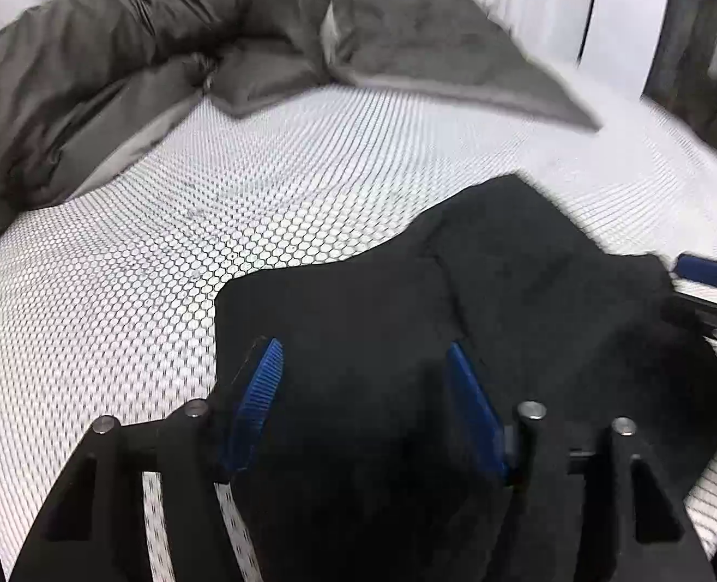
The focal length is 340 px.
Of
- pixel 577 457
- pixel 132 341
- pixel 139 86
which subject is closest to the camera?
pixel 577 457

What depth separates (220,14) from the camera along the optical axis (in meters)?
0.382

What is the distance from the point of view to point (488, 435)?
7.2 cm

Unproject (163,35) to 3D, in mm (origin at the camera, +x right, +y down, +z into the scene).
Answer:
(-312, -391, 345)

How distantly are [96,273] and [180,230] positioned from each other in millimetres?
105

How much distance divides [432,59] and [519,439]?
63.8 cm

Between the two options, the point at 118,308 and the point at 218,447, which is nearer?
the point at 218,447

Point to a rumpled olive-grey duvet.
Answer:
(100, 49)

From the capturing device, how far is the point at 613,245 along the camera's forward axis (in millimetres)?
292

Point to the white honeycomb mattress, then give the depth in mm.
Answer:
[154, 267], 275 mm

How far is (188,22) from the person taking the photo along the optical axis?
357 millimetres

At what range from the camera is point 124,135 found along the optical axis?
0.354 m

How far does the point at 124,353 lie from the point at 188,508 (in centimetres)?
22.9

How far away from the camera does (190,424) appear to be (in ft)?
0.227

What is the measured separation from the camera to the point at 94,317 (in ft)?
0.770

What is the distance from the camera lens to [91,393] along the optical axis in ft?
0.620

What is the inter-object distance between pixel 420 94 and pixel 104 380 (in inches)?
21.80

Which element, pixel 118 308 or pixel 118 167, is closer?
pixel 118 308

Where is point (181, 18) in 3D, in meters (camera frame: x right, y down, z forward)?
(-0.289, -0.426, 0.346)
